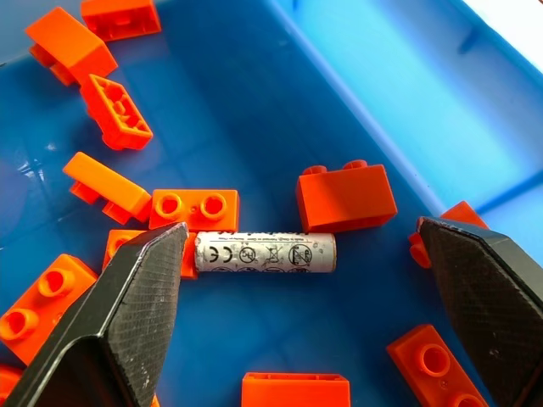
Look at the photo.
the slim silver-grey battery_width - 13 mm
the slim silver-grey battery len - 46 mm
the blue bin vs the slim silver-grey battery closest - the slim silver-grey battery
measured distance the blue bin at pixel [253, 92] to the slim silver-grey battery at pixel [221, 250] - 72 mm
